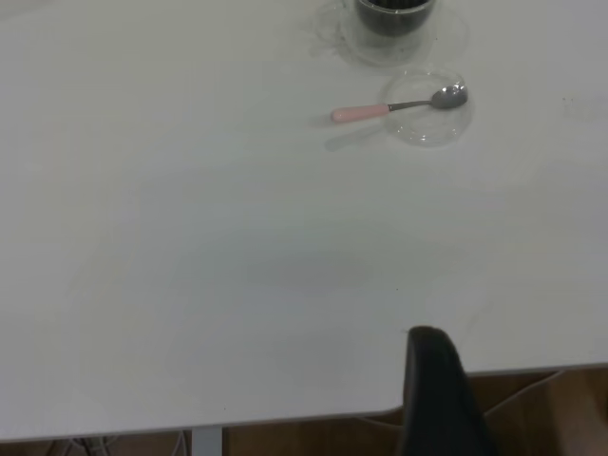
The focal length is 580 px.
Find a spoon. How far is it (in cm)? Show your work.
Location: (450, 97)
Edge pixels: (334, 121), (468, 93)
Size in the image = sqrt((468 - 334)^2 + (121 - 93)^2) = 137 px
True size: about 13.4 cm
Distance from the camera = focal length * true size / size in the image = 580 * 13.4 / 137 = 56.7 cm
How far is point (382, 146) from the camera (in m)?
0.552
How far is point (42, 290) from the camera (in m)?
0.495
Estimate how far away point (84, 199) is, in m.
0.532
